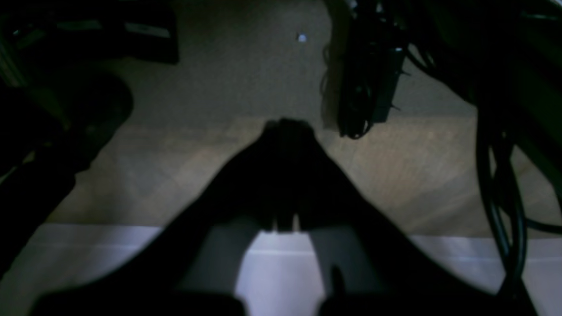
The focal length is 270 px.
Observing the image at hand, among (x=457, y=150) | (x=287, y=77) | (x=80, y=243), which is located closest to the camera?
(x=287, y=77)

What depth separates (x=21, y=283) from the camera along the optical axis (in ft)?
3.324

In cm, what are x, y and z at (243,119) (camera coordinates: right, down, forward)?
(-10.5, -10.8, 74.1)

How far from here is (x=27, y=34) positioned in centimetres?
54.3

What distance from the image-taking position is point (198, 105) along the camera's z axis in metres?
0.715

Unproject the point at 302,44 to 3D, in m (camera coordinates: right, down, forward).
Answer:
(0.047, -0.251, 0.581)

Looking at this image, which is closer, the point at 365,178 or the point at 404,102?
the point at 404,102

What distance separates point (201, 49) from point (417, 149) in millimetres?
663

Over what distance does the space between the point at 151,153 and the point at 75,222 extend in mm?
651

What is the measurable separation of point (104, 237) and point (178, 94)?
0.797 m

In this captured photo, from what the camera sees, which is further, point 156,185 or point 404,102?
point 156,185

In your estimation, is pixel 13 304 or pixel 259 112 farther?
pixel 13 304

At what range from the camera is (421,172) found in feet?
2.843

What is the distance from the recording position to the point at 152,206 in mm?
1037

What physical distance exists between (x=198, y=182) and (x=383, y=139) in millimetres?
624

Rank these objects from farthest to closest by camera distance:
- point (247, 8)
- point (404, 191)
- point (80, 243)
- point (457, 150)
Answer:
1. point (80, 243)
2. point (404, 191)
3. point (457, 150)
4. point (247, 8)

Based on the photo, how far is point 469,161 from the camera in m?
0.827

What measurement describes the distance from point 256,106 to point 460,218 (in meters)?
0.926

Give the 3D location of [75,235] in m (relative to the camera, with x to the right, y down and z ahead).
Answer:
(-0.858, 0.321, 1.106)

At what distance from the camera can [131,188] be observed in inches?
38.03

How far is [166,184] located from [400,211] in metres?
0.874

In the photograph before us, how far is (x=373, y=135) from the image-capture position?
765 mm

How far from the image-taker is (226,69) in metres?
0.632
